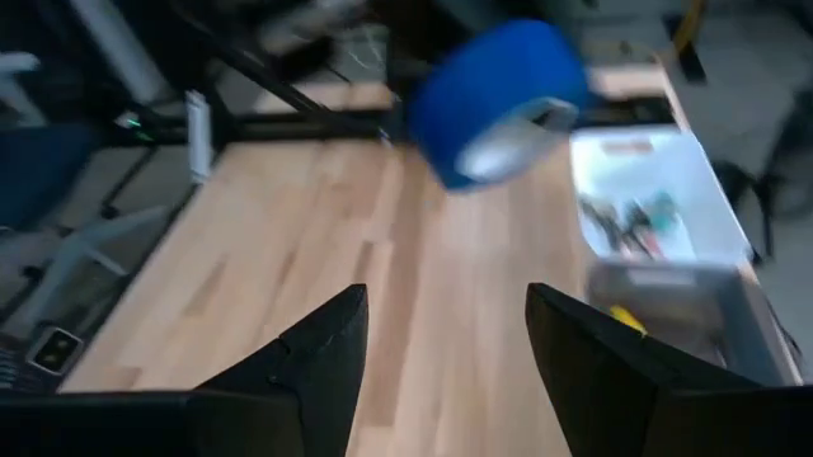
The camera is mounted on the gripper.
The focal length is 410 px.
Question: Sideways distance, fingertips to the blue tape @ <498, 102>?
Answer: Lining my fingers up with the blue tape @ <498, 102> takes a sideways move of 1.3 cm to the right.

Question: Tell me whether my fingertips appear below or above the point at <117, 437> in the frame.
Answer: In the frame, the fingertips are above the point at <117, 437>.

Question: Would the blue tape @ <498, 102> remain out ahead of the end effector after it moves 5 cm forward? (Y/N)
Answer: N

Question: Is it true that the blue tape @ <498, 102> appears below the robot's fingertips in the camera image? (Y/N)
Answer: N.

